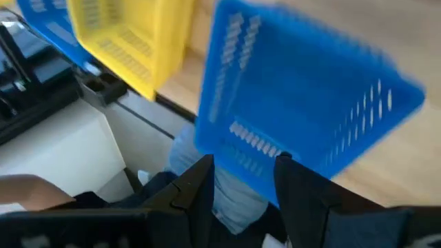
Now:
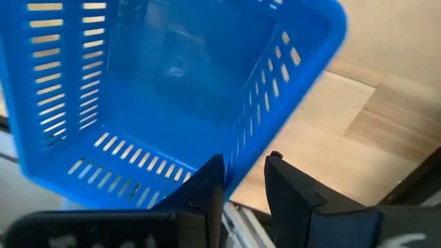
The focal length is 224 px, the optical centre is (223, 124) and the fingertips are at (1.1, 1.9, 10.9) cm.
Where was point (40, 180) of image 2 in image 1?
[204, 149]
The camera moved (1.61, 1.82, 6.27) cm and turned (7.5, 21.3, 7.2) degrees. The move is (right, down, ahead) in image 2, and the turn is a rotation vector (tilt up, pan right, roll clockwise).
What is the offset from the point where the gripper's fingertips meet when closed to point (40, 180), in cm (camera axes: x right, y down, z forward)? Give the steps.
In image 1: (204, 149)
Lens distortion: small
Corrected for the turn = (204, 149) rotated by (-7.5, -21.3, -7.2) degrees = (117, 192)
Parallax in x = 117 − 40 = 77 px
Pixels from centre = 117 − 223 = -106 px
Depth = (focal length × move right − pixels from centre × move ahead) / parallax = (224 × 1.61 − (-106) × 6.27) / 77 = (360.64 − (-664.62)) / 77 = 1025.26 / 77 = 13.3 cm
Right of the camera ≈ -11.0 cm
Down from the camera ≈ 3.4 cm
From the fingertips = (right, down, depth) − fingertips = (-11.0, 3.4, 13.3) − (1.1, 1.9, 10.9) = (-12.1, 1.5, 2.4) cm
Between the fingers? no
